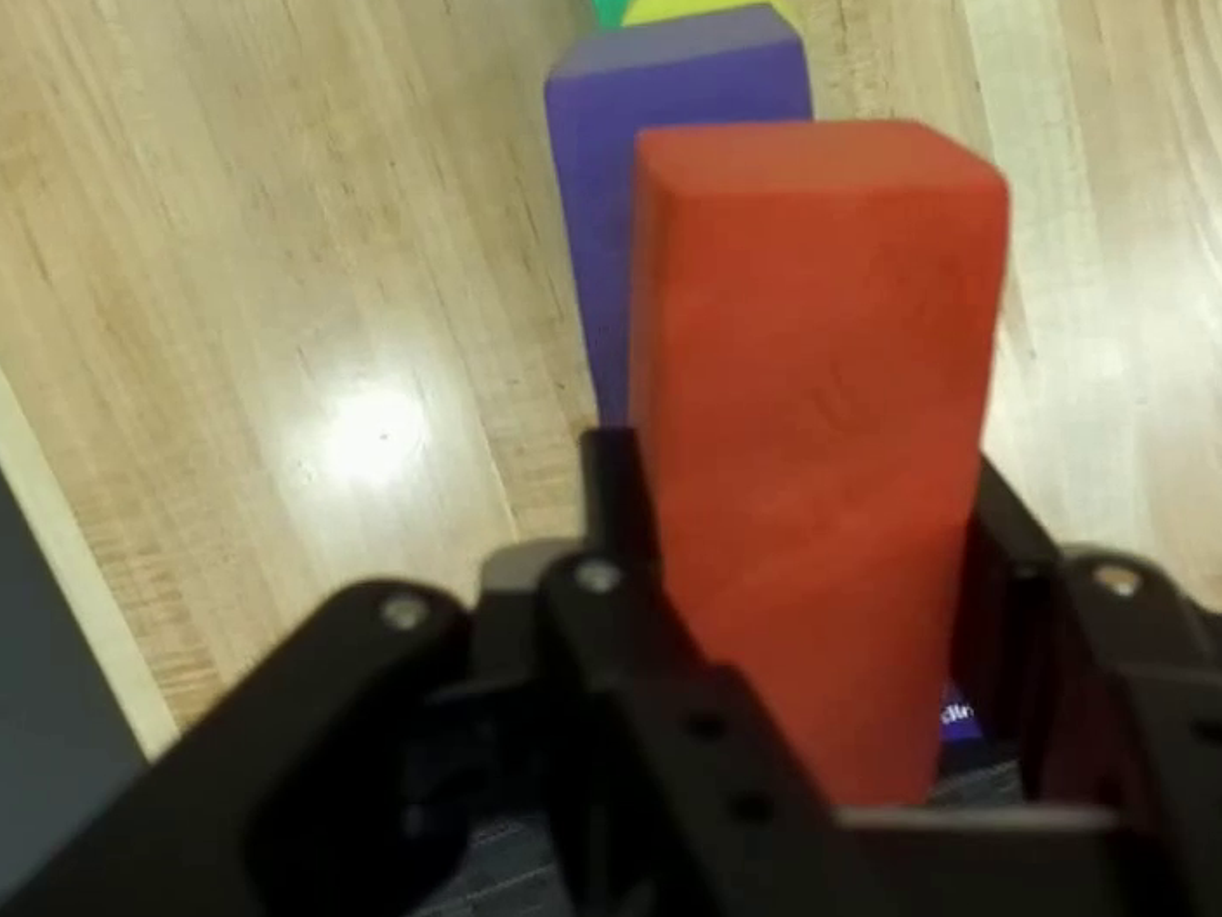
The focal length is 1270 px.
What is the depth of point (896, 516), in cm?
14.0
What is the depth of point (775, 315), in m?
0.131
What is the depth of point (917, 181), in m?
0.127
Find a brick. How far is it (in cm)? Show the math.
Pixel: (820, 355)
Edges: (643, 460), (979, 465)
Apparent size = √((979 - 643)² + (465 - 460)²) = 336 px
Actual size ≈ 3.7 cm
Distance from the camera = focal length × actual size / apparent size = 1270 × 3.7 / 336 = 14.0 cm
